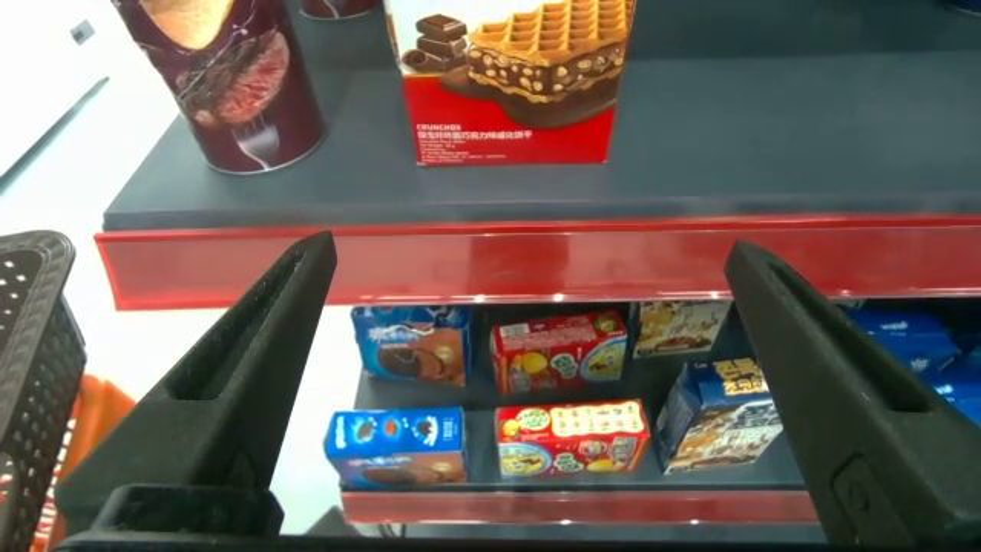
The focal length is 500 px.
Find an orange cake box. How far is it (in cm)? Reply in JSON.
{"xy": [587, 436], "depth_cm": 49.5}
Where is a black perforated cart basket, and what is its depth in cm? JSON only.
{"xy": [42, 347], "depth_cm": 26.3}
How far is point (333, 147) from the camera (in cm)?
26.5
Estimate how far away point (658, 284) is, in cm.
24.2
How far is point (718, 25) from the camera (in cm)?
34.3
